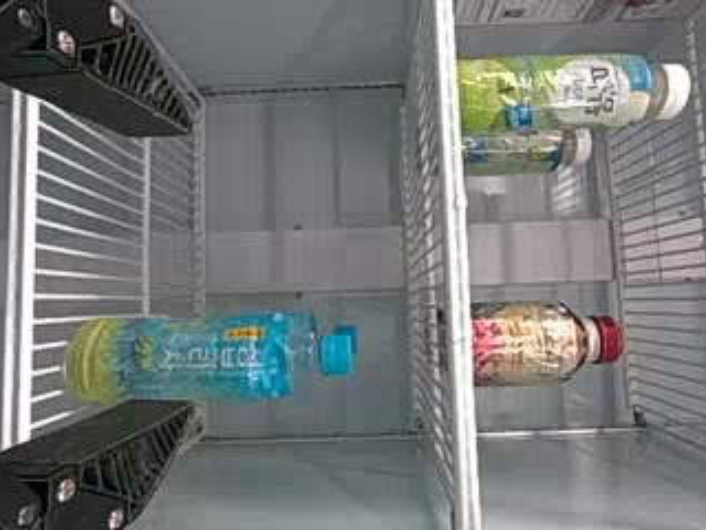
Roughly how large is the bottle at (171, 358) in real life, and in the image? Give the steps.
Real size ≈ 21.0 cm
Opposite edges: (64, 363), (353, 352)
Size in the image = √((353 - 64)² + (363 - 352)²) = 289 px
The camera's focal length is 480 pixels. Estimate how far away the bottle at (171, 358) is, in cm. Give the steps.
Depth = focal length · real size / size in the image = 480 · 21.0 / 289 = 34.9 cm
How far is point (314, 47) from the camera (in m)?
0.55
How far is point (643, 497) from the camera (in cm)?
40.1
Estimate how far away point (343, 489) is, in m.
0.45
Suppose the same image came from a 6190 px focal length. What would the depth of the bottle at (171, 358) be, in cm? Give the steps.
Depth = focal length · real size / size in the image = 6190 · 21.0 / 289 = 449.8 cm
